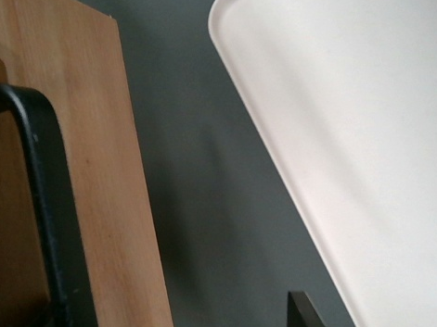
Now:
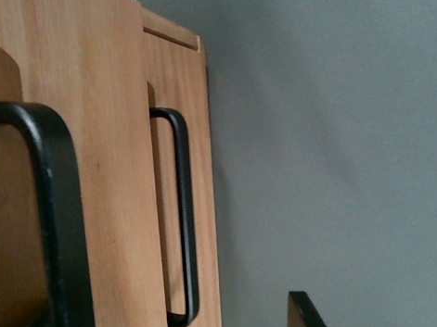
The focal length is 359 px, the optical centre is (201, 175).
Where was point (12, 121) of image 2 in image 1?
on the gripper
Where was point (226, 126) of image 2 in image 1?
hidden
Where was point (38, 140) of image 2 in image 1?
moved
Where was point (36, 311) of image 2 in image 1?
on the gripper
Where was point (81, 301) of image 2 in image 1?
on the gripper
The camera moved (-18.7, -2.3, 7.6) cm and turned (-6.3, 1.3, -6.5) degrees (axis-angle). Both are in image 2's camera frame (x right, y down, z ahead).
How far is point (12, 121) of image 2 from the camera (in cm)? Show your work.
In image 1: it moves with the camera, so can't triangulate
Estimated depth ≈ 11.8 cm
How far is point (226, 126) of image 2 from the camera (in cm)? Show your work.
In image 1: hidden, so can't triangulate
Estimated depth ≈ 37.1 cm
